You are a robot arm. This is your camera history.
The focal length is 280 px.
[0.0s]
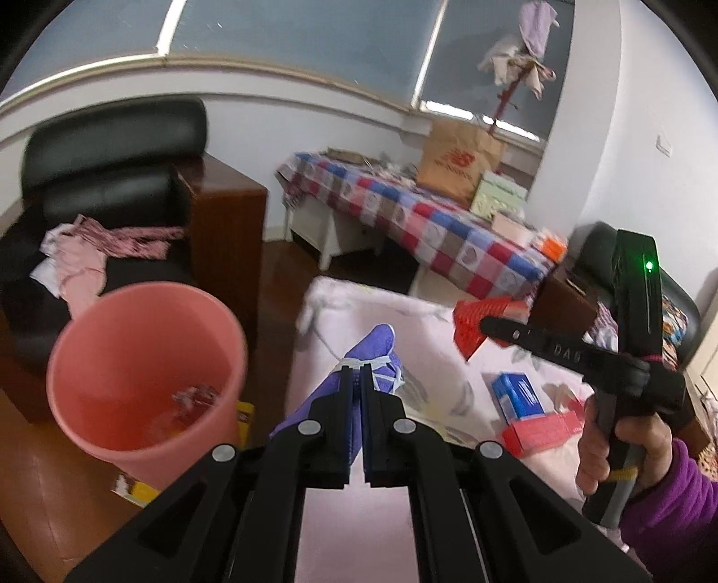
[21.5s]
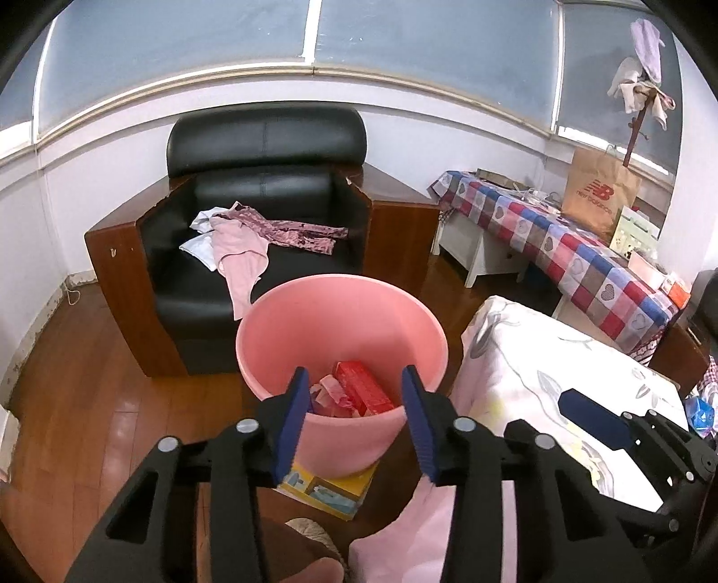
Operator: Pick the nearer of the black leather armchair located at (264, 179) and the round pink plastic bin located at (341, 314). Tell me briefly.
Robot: The round pink plastic bin is closest.
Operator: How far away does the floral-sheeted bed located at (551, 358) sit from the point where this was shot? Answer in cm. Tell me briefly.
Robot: The floral-sheeted bed located at (551, 358) sits about 32.3 centimetres away.
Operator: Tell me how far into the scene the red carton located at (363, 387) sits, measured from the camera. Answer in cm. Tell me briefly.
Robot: It's about 38.5 centimetres away.
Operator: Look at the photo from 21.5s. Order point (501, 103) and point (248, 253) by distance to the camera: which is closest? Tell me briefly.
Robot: Point (248, 253), by the look of it.
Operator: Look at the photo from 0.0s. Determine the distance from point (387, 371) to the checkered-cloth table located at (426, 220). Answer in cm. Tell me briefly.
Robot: Roughly 82.6 centimetres in a straight line.
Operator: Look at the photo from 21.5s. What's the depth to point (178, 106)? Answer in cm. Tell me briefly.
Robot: Roughly 76.2 centimetres from the viewpoint.
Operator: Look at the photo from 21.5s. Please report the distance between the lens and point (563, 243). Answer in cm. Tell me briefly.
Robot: Depth: 74.7 centimetres.
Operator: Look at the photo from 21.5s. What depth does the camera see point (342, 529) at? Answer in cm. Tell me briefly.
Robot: I'd estimate 47.8 centimetres.
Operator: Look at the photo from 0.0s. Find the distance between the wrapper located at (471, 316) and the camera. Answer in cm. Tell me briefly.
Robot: Somewhere near 24.9 centimetres.
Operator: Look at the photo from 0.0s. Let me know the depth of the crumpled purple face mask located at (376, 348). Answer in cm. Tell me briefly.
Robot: Somewhere near 16.1 centimetres.
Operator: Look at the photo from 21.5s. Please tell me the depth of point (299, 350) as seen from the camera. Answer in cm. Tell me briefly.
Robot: The camera is 38.8 centimetres from point (299, 350).
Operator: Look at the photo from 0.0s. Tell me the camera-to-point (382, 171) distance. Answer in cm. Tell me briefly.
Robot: Maybe 120.1 centimetres.
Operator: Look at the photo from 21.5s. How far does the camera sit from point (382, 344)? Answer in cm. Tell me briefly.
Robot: That's 40.3 centimetres.
